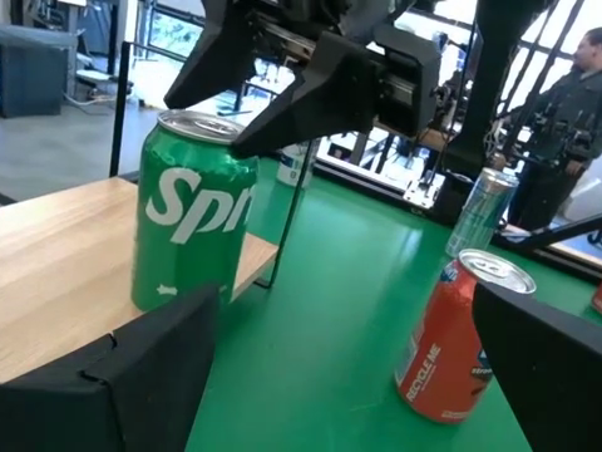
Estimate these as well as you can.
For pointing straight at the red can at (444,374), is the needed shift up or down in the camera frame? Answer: down
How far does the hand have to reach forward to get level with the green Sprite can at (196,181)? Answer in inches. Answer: 4.9 in
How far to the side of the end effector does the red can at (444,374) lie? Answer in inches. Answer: 3.5 in to the right
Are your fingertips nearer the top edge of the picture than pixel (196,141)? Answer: no
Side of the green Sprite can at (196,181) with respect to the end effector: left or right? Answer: left
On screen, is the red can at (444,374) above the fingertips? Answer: no
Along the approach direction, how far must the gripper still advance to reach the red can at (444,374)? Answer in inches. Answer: 5.8 in
